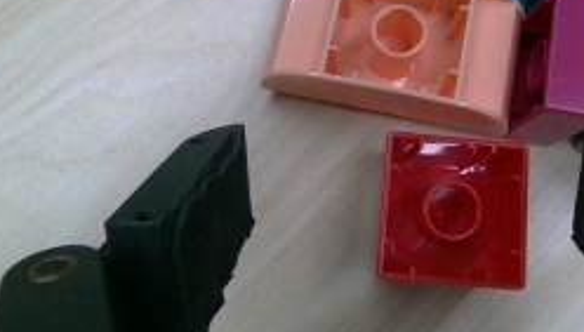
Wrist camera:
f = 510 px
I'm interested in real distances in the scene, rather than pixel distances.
What's the as-the-crow-flies distance from pixel (561, 1) to pixel (425, 330)?
8.5 centimetres
Work out how far pixel (144, 210) is from the camera's viewpoint.
7.4 centimetres
At what distance from the camera does pixel (262, 123) appear?
13.9 centimetres
Pixel (472, 208) — depth?
11.2 centimetres
Can you tell how far pixel (481, 283) is from the camera?
10.7 centimetres
checking depth order, pixel (304, 107) or pixel (561, 1) nearer the camera?
Pixel (561, 1)
distance from pixel (144, 210) to pixel (262, 123)?
6.9 centimetres
Estimate how far from the lens pixel (425, 330) is.
12.6 centimetres
